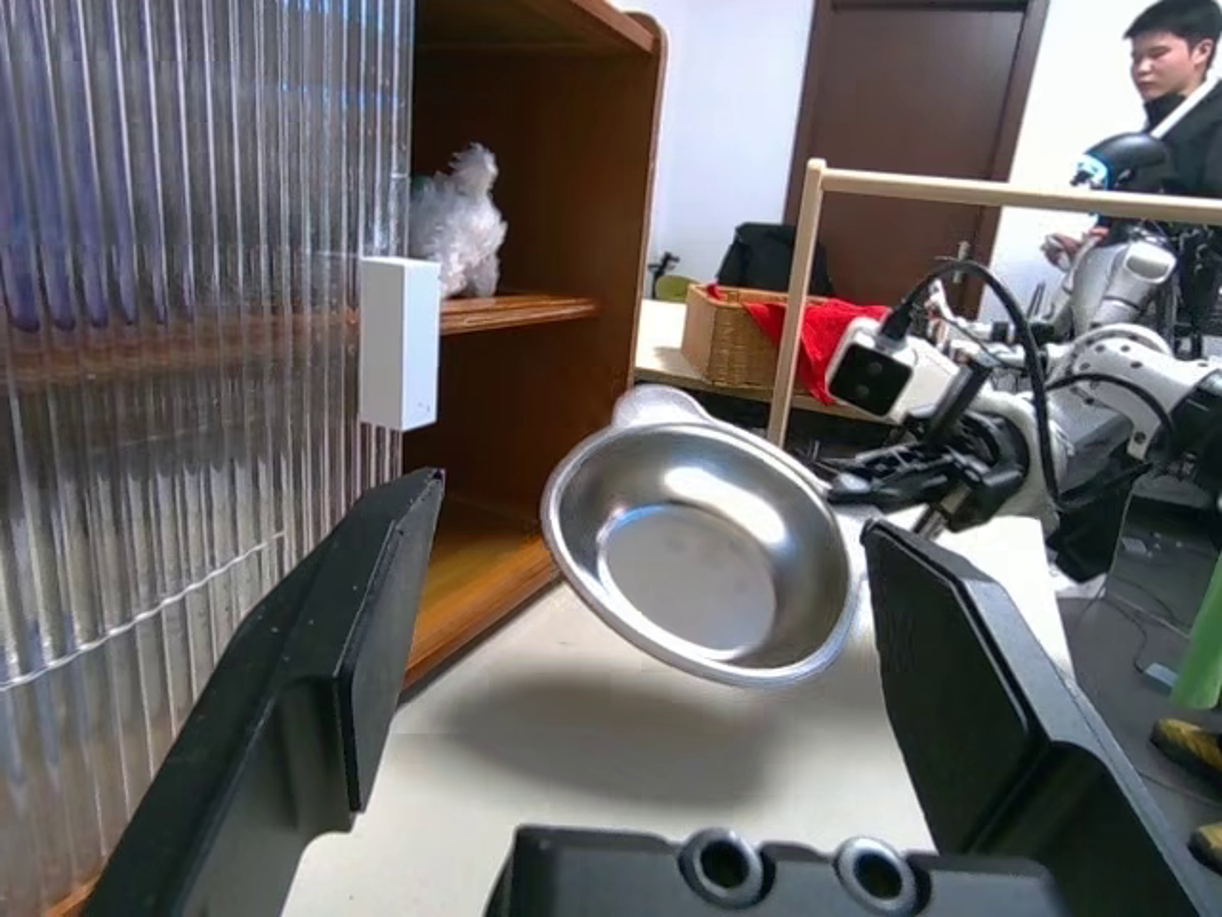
Give me the width of the steel bowl, please. Answer in centimeters. Answer in a sentence. Answer: For the steel bowl, the width is 14.1 centimetres.
